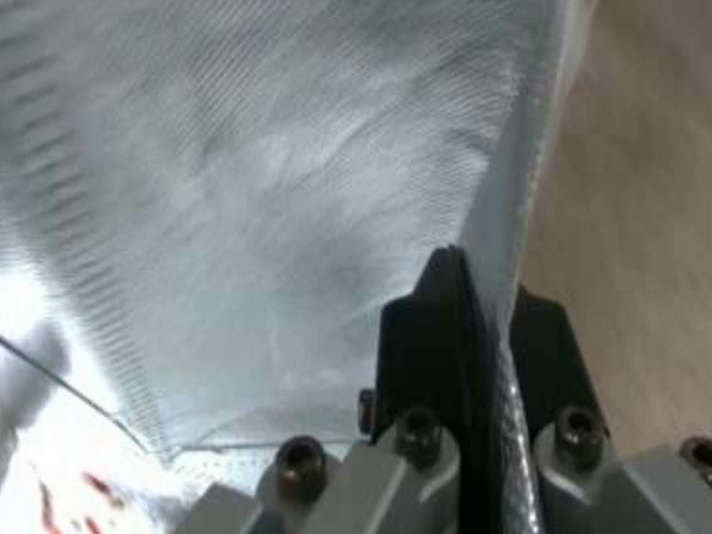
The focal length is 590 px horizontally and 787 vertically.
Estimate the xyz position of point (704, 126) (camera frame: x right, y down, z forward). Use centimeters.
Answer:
(32.7, -9.9, 52.2)

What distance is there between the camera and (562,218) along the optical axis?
1.475 ft

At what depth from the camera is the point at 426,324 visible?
0.119 meters

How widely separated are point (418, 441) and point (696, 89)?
1.880 ft

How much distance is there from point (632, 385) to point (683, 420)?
39 mm

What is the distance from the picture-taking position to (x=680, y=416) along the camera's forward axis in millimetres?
388

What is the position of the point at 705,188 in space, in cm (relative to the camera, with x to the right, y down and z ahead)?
(30.6, -5.2, 48.6)

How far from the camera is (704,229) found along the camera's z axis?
0.466 metres

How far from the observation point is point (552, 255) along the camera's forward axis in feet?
1.421

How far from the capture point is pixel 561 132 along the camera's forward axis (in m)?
0.488

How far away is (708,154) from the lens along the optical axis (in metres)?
0.506

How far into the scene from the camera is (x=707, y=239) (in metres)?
0.461

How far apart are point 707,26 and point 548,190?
0.296 m

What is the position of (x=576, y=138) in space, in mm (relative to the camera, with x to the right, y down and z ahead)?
(189, -83, 490)

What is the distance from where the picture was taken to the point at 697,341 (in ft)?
1.361
